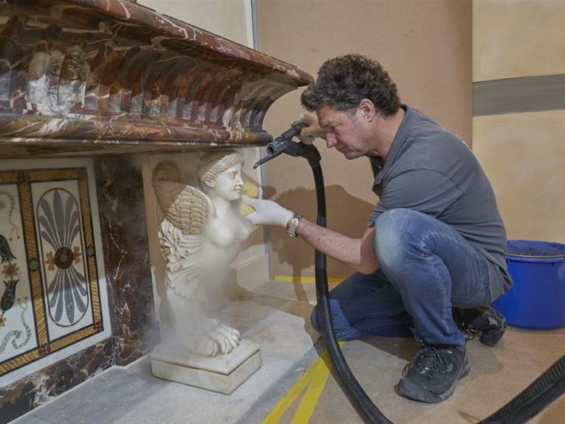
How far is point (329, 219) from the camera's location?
8.02ft

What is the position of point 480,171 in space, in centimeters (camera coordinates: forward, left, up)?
(142, -68, 14)

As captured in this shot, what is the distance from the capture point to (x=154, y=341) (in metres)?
1.68

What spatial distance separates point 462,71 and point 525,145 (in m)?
0.48

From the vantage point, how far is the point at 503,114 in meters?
1.98

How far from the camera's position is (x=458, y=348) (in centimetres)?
140

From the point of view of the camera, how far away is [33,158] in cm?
126

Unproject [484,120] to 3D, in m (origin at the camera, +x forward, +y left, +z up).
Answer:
(2.02, -0.99, 0.45)

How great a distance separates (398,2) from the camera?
2.14 metres

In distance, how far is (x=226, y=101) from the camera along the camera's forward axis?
122 cm

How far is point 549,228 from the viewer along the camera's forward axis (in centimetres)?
199

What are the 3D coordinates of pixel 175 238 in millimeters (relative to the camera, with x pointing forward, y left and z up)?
(1390, 372, -91)

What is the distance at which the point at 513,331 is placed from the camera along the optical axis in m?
1.76

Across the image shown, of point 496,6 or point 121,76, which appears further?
point 496,6

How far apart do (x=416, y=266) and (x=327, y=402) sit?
1.68 feet

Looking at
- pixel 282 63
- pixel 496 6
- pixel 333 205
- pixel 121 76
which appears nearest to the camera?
pixel 121 76

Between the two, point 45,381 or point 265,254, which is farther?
point 265,254

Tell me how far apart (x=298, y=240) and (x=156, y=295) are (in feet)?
3.45

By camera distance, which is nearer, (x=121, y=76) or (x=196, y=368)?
(x=121, y=76)

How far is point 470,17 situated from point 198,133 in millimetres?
1698

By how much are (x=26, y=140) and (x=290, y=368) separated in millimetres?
1163

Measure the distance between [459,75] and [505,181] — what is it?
584 millimetres

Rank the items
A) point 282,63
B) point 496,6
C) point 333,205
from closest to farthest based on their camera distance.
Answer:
1. point 282,63
2. point 496,6
3. point 333,205
